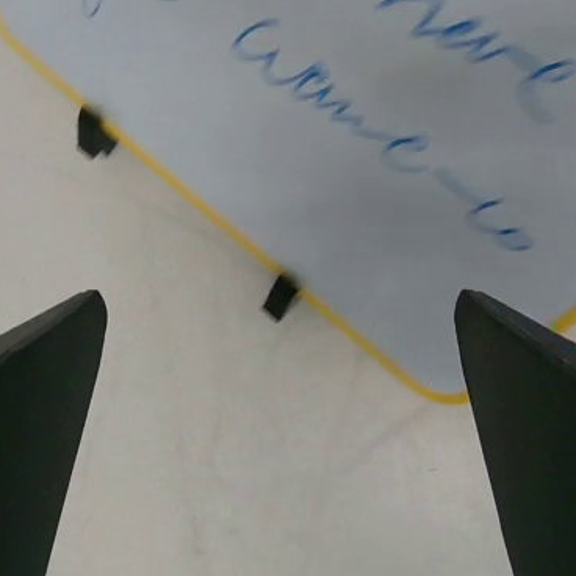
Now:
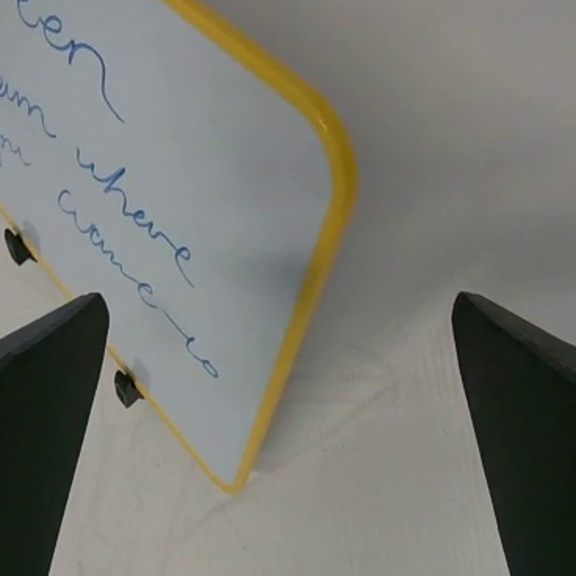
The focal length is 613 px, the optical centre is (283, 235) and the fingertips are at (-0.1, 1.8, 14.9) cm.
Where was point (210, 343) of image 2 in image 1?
[535, 204]
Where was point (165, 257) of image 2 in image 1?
[492, 88]
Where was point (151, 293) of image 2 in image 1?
[419, 151]
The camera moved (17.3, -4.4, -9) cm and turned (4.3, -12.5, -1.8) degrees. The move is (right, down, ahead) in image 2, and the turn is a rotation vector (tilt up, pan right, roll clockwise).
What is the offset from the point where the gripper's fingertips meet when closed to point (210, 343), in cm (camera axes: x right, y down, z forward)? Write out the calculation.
Match in image 1: (535, 204)
Lens distortion: small
Without the rotation = (535, 204) rotated by (-4.3, 12.5, 1.8) degrees = (710, 260)
Parallax in x = 710 − 210 = 500 px
Pixels from centre = 710 − 283 = 427 px
Depth = (focal length × move right − pixels from centre × move ahead) / parallax = (613 × 17.3 − 427 × (-9)) / 500 = (10604.9 − (-3843)) / 500 = 14447.9 / 500 = 28.9 cm
Right of the camera = (x − centre x) × depth / focal length = (210 − 283) × 28.9 / 613 = -3.4 cm
Down from the camera = (y − centre y) × depth / focal length = (343 − 235) × 28.9 / 613 = 5.1 cm
Offset = (right, down, depth) − fingertips = (-3.4, 5.1, 28.9) − (-0.1, 1.8, 14.9) = (-3.3, 3.3, 14.0) cm
Between the fingers? no
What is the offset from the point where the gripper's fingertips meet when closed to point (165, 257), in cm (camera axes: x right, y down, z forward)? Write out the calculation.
Match in image 1: (492, 88)
Lens distortion: small
Without the rotation = (492, 88) rotated by (-4.3, 12.5, 1.8) degrees = (656, 132)
Parallax in x = 656 − 165 = 491 px
Pixels from centre = 656 − 283 = 373 px
Depth = (focal length × move right − pixels from centre × move ahead) / parallax = (613 × 17.3 − 373 × (-9)) / 491 = (10604.9 − (-3357)) / 491 = 13961.9 / 491 = 28.4 cm
Right of the camera = (x − centre x) × depth / focal length = (165 − 283) × 28.4 / 613 = -5.5 cm
Down from the camera = (y − centre y) × depth / focal length = (257 − 235) × 28.4 / 613 = 1.0 cm
Offset = (right, down, depth) − fingertips = (-5.5, 1.0, 28.4) − (-0.1, 1.8, 14.9) = (-5.4, -0.8, 13.5) cm
Between the fingers? no
